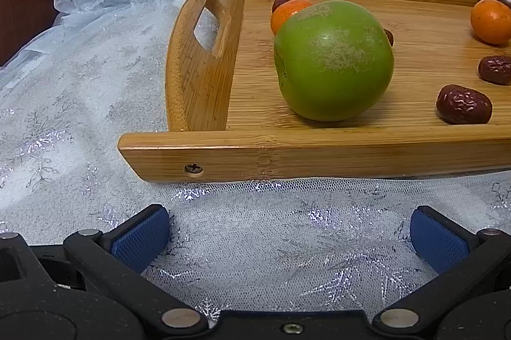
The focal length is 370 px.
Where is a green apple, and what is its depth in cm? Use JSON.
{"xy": [334, 55], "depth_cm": 15.2}
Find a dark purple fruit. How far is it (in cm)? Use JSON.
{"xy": [458, 104], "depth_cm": 17.9}
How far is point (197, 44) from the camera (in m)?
0.208
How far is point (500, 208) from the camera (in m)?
0.153
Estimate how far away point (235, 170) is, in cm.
15.3
